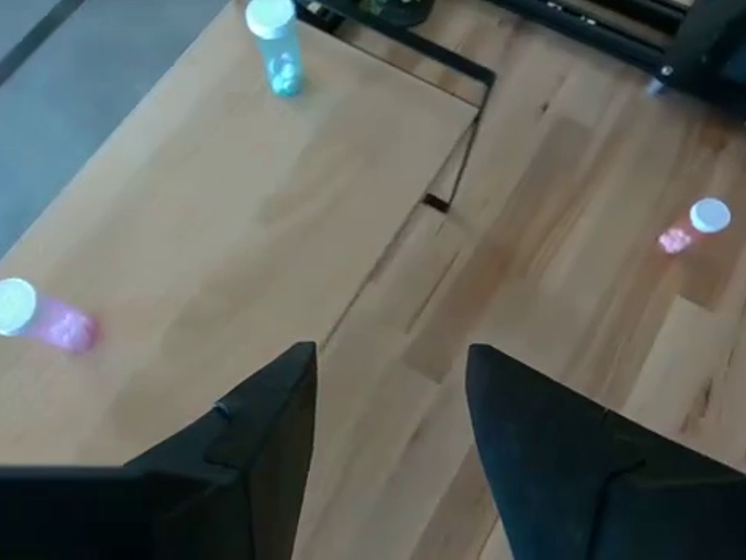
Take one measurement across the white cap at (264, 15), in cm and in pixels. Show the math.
Physical span: about 2.8 cm
Opposite edges: (245, 15), (294, 15)
Span in pixels = 294 - 245 = 49 px
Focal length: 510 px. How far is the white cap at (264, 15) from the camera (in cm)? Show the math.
Distance = focal length * physical span / span in pixels = 510 * 2.8 / 49 = 29.1 cm
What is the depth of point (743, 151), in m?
0.47
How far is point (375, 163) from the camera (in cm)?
32.0
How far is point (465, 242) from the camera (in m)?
0.46
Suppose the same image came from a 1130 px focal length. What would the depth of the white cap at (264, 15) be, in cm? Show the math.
Distance = focal length * physical span / span in pixels = 1130 * 2.8 / 49 = 64.6 cm
